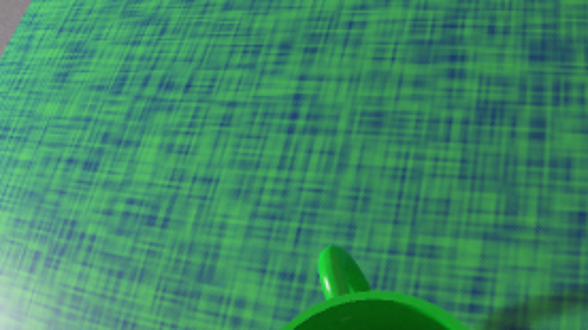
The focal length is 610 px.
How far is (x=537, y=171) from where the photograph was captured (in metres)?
0.315

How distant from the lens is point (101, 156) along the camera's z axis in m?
0.431

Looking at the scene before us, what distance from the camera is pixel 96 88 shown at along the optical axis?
46.7cm

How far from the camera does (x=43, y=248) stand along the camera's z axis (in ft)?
1.351

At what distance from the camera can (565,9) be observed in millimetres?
355

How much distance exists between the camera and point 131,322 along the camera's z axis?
361 millimetres
